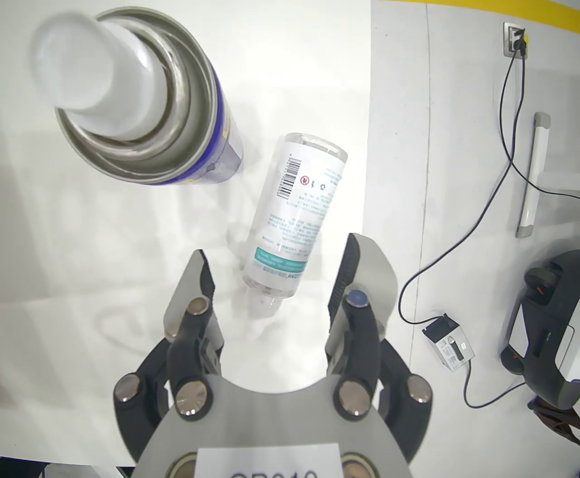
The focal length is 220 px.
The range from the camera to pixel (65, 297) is 0.186 meters.
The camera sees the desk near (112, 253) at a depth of 0.181 meters.
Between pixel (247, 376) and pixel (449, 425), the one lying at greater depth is pixel (449, 425).
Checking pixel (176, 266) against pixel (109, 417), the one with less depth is pixel (176, 266).
